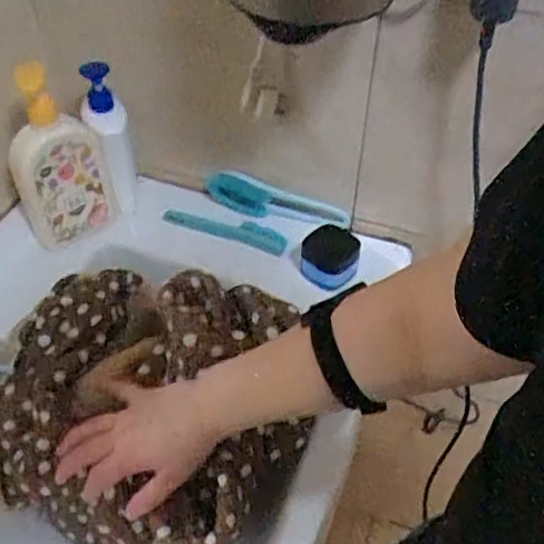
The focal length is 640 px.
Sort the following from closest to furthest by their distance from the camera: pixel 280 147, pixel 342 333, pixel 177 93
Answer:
pixel 342 333 → pixel 177 93 → pixel 280 147

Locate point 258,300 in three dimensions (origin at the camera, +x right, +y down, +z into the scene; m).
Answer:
(-0.015, 0.030, 0.678)

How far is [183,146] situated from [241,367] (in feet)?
1.34

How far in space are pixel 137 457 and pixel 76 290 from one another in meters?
0.24

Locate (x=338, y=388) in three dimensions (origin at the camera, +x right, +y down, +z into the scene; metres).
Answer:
(0.054, 0.095, 0.519)

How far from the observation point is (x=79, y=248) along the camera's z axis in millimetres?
840

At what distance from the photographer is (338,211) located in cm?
85.7

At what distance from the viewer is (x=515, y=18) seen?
22.62 inches

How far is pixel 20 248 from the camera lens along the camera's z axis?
797mm

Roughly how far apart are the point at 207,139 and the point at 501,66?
371 millimetres

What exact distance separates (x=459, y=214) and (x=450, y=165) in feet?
0.22

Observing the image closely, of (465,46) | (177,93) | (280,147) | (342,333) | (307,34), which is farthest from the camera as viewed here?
(280,147)

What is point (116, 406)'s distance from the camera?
0.61 meters

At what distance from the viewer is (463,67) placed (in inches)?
26.24

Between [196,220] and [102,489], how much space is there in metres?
0.40

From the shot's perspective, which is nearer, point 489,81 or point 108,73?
point 489,81

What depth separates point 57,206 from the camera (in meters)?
0.80

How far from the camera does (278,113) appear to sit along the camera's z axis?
2.559ft

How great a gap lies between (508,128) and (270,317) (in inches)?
12.23

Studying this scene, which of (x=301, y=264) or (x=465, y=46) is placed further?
(x=301, y=264)

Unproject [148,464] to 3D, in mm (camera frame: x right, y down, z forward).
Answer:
(-107, 167, 554)

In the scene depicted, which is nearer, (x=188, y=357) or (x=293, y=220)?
(x=188, y=357)

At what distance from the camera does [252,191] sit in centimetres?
87.3
